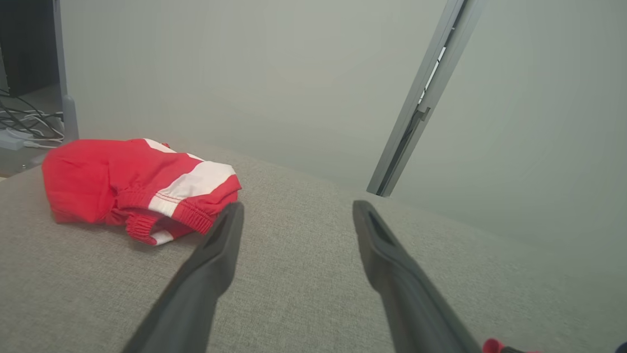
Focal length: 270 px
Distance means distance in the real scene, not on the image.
straight-line distance point 77,298 to point 96,209:
0.082 m
measured distance point 501,320 to point 451,82:
0.552 m
point 77,298 camera range:
0.182 m
point 307,276 depth value:
0.256 m
z offset point 74,85 from point 451,82:
0.128 m
more remote of point 501,320 and point 112,203:
point 501,320
point 112,203 distance from point 307,276:
0.190 m
point 96,209 depth estimate:
0.234 m
